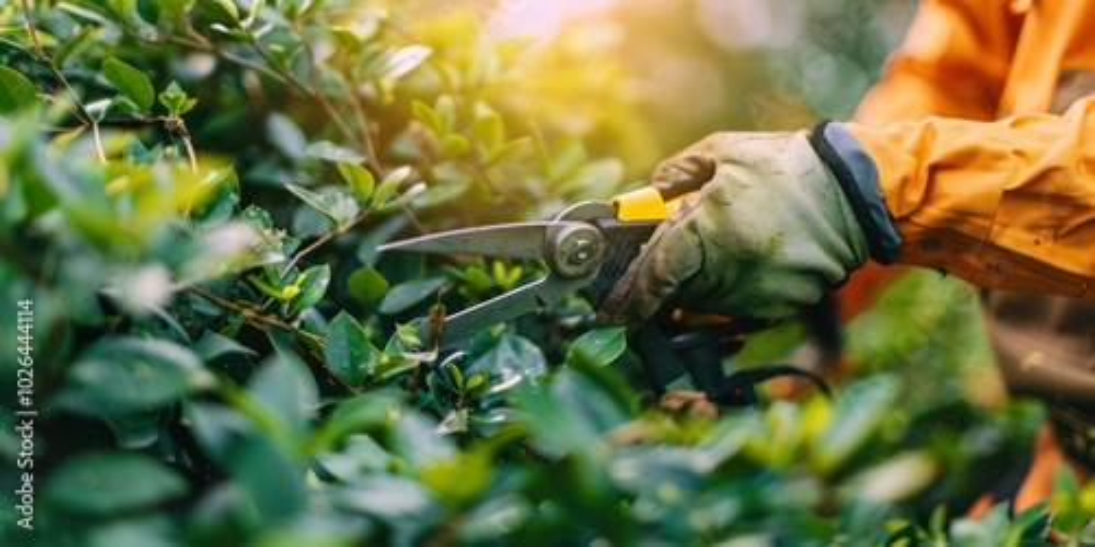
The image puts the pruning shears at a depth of 94.5 centimetres.
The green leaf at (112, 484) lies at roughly 63.7 centimetres from the camera.
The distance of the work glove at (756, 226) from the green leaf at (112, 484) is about 44.7 centimetres.
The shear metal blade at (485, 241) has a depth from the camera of 93.1 centimetres.
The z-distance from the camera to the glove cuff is 96.7 centimetres.
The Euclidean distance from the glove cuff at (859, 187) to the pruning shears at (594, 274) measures 17.1 centimetres.
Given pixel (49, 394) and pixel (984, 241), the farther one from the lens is pixel (984, 241).
